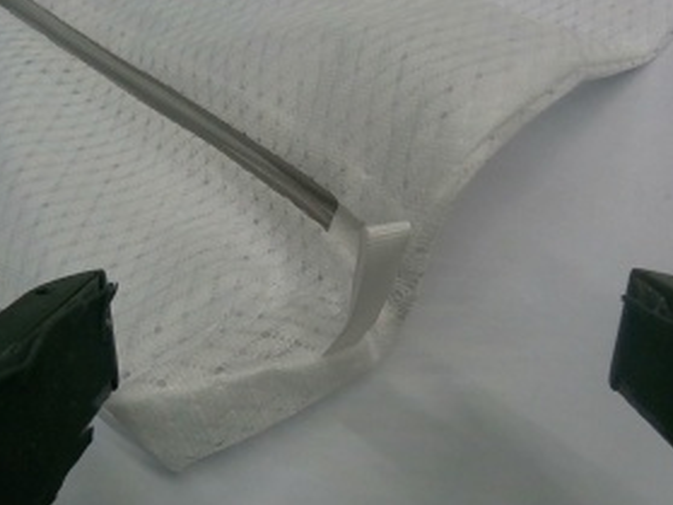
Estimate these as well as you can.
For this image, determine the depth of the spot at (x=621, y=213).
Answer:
About 17cm.
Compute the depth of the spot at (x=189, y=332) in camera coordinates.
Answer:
About 14cm.
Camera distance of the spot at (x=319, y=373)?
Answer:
About 14cm.
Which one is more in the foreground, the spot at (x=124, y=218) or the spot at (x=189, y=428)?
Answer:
The spot at (x=189, y=428).
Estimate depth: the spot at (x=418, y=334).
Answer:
About 15cm.
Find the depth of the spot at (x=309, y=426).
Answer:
About 14cm.
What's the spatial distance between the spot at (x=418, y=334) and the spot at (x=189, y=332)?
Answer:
About 6cm.
